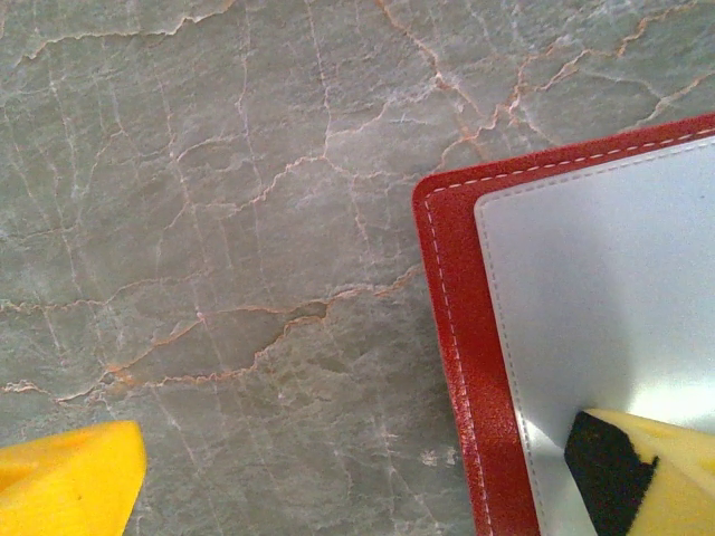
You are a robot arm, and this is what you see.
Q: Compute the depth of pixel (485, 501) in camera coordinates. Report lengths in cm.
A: Pixel (485, 501) appears at a camera distance of 10.2 centimeters.
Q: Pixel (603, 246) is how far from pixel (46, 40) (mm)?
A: A straight line from pixel (46, 40) to pixel (603, 246) would be 160 millimeters long.
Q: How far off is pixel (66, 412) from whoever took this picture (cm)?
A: Pixel (66, 412) sits 13.9 centimeters from the camera.
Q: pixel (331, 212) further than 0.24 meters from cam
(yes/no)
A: No
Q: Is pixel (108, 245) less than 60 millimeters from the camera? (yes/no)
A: No
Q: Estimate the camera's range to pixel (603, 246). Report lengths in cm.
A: Looking through the camera, pixel (603, 246) is about 8.9 centimeters away.
